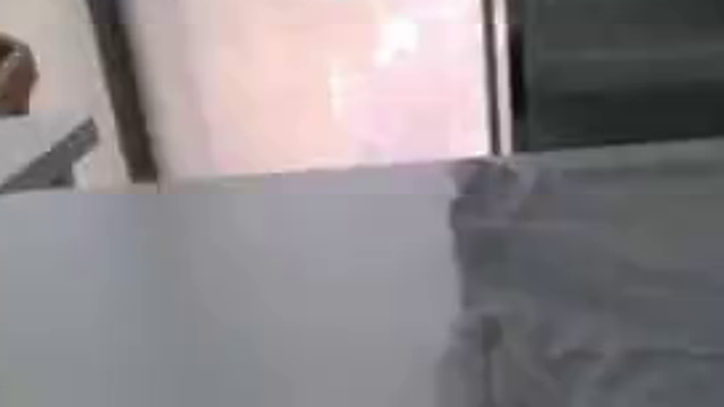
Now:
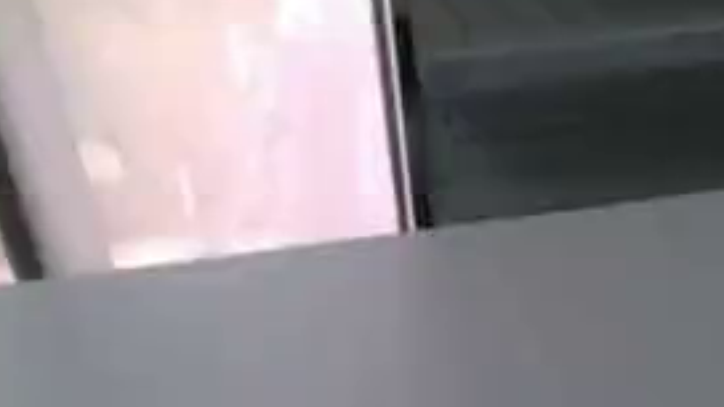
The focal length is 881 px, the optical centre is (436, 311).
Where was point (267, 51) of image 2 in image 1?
[387, 62]
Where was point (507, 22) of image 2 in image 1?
[605, 36]
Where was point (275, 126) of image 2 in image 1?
[389, 130]
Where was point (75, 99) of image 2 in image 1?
[216, 97]
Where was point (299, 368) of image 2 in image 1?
[447, 218]
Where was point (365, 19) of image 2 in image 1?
[477, 37]
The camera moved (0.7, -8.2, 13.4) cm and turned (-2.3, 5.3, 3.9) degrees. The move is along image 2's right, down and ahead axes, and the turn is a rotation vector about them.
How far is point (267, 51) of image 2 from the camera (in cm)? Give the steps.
In image 1: (387, 62)
Lens distortion: small
Without the rotation = (387, 62) rotated by (2.3, -5.3, -3.9) degrees = (285, 27)
Shift in y = 27 − 51 = -24 px
Pixels from centre = 27 − 311 = -284 px
Depth = (focal length × move down − pixels from centre × move ahead) / shift = (881 × (-8.2) − (-284) × 13.4) / (-24) = (-7224.2 − (-3805.6)) / (-24) = -3418.6 / (-24) = 142.4 cm
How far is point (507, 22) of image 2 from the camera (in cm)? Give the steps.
In image 1: (605, 36)
Lens distortion: small
Without the rotation = (605, 36) rotated by (2.3, -5.3, -3.9) degrees = (503, -8)
Shift in y = -8 − 22 = -30 px
Pixels from centre = -8 − 311 = -319 px
Depth = (focal length × move down − pixels from centre × move ahead) / shift = (881 × (-8.2) − (-319) × 13.4) / (-30) = (-7224.2 − (-4274.6)) / (-30) = -2949.6 / (-30) = 98.3 cm
